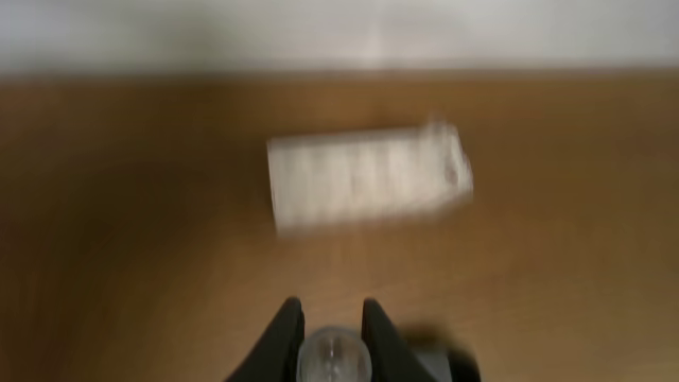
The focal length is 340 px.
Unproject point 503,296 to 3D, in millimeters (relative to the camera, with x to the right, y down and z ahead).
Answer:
(189, 115, 377)

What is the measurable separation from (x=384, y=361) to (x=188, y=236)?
13.10 inches

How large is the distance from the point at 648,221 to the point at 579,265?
12.3 cm

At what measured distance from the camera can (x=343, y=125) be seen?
1.365 feet

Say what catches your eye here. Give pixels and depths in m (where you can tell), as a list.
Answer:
- rack [366, 179]: 0.307 m
- clear glass test tube [331, 357]

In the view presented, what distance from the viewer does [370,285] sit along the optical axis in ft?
1.195

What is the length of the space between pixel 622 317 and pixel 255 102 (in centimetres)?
49.1

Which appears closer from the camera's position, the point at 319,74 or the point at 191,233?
the point at 191,233

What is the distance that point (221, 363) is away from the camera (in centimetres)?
32.5

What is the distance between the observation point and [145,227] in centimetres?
35.3

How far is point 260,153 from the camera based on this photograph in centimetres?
39.3

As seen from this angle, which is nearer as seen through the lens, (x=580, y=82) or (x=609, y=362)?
(x=609, y=362)

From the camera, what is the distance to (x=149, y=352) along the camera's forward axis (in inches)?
12.60

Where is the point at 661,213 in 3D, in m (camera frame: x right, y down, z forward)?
(0.420, 0.028, 0.435)

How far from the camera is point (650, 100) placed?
49.1cm

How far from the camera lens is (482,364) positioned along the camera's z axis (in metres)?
0.353

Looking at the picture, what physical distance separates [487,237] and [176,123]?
38.0 cm

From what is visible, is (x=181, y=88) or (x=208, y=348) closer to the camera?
(x=208, y=348)
